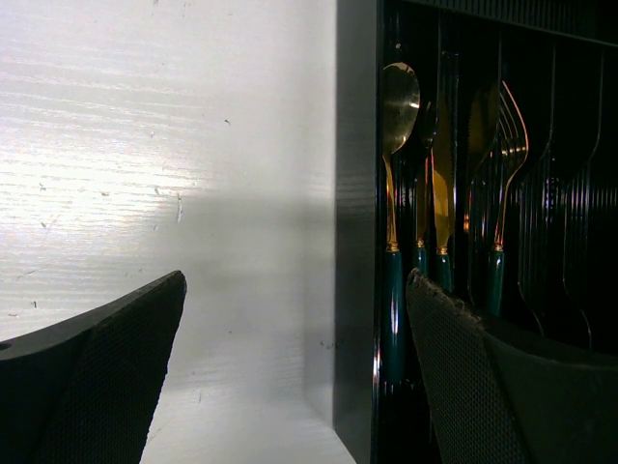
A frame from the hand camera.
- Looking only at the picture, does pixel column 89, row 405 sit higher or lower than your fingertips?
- Lower.
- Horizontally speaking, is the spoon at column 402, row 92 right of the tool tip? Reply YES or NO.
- YES.
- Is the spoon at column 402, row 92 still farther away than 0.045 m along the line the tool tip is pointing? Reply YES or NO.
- YES.
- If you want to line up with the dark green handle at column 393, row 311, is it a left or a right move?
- Right.
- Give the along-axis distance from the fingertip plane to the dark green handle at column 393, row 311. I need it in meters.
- 0.024 m.
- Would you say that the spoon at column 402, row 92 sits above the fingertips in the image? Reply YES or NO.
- YES.
